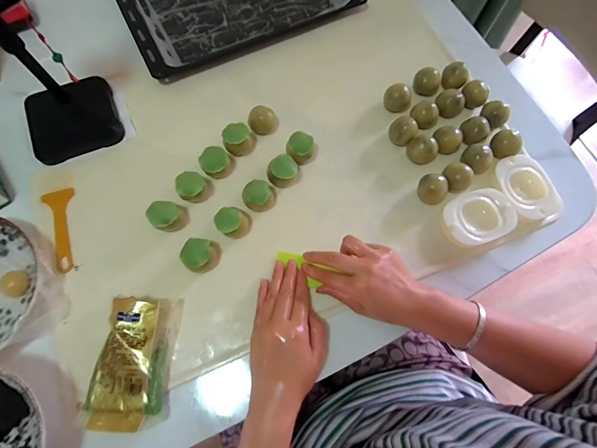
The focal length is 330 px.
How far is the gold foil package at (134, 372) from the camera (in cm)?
38.6
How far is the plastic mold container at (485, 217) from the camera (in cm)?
45.6
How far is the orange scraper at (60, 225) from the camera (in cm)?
45.2
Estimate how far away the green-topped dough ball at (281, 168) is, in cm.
47.1
